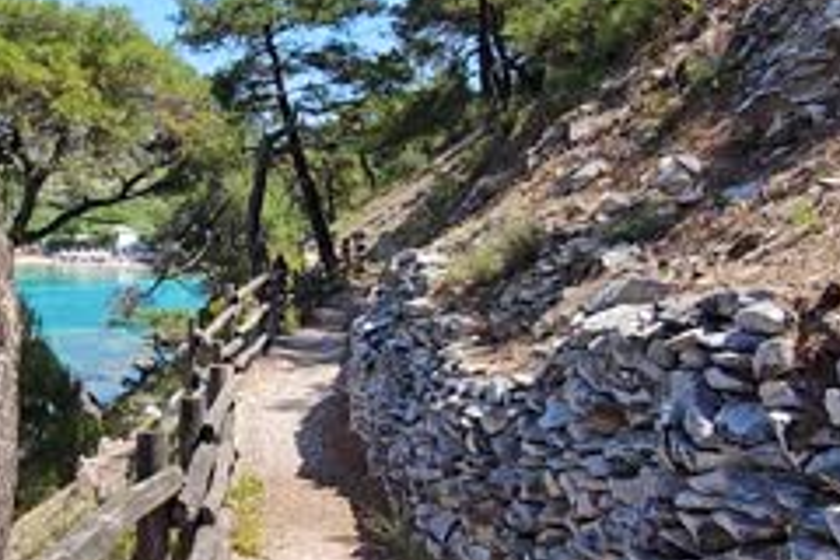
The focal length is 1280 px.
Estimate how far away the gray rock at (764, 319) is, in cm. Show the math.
Edge pixels: (732, 316), (788, 323)
Real size ≈ 17.4 cm
Apparent size = √((788 − 732)² + (323 − 316)²) = 56 px
Distance from the camera = focal length × real size / apparent size = 1280 × 17.4 / 56 = 397.7 cm
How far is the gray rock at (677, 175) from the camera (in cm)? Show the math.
Edge pixels: (650, 180), (704, 180)
Real size ≈ 30.6 cm
Apparent size = 704 − 650 = 54 px
Distance from the camera = focal length × real size / apparent size = 1280 × 30.6 / 54 = 725.3 cm
